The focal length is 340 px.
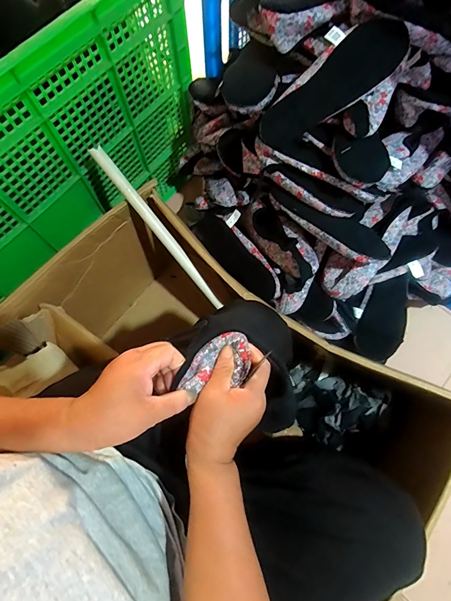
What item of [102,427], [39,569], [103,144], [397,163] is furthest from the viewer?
[103,144]

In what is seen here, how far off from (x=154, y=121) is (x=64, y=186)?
260 mm

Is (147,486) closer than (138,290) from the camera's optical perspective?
Yes

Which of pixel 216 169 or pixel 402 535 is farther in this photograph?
pixel 216 169

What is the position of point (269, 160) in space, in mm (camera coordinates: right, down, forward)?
(83, -261, 634)

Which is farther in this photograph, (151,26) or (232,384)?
(151,26)

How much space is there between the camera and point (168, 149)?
0.88 meters

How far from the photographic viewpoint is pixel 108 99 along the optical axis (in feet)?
2.09

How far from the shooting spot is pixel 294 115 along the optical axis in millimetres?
585

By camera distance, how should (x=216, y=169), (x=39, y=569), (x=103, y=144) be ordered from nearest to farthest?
(x=39, y=569) < (x=103, y=144) < (x=216, y=169)

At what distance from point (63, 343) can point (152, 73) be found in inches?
22.80

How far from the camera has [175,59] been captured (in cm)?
71.0

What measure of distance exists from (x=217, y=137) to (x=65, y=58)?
0.31 metres

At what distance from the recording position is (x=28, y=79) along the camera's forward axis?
49.7cm

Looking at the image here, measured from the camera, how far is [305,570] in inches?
14.80

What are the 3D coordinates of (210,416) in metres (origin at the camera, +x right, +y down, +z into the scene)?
(-0.015, 0.118, 0.342)

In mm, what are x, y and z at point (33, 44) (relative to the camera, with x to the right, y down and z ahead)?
(-269, -359, 476)

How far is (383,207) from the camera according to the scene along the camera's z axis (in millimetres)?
691

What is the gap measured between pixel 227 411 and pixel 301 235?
0.44m

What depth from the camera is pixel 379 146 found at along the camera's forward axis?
57.7 centimetres

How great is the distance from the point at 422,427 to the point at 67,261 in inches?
28.94

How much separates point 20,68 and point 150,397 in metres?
0.50

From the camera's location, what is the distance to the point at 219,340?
1.259 ft
